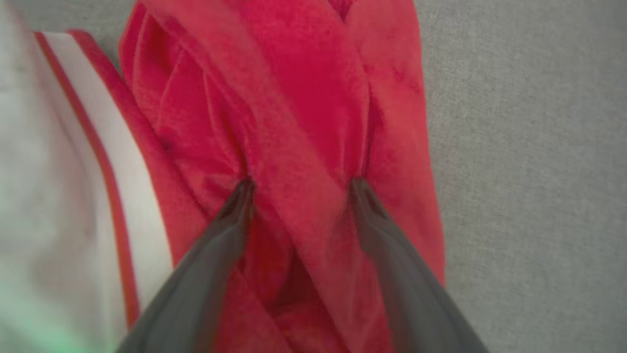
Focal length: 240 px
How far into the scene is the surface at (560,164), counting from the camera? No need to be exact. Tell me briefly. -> The camera is separated from the surface at (560,164) by 13 centimeters.
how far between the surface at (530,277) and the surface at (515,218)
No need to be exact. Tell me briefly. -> Straight-line distance, the surface at (530,277) to the surface at (515,218): 3 centimeters.
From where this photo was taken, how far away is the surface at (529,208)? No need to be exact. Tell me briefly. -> From where the picture was taken, the surface at (529,208) is about 12 centimeters away.
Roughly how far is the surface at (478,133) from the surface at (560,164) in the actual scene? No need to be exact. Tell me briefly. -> The surface at (478,133) and the surface at (560,164) are 5 centimeters apart.
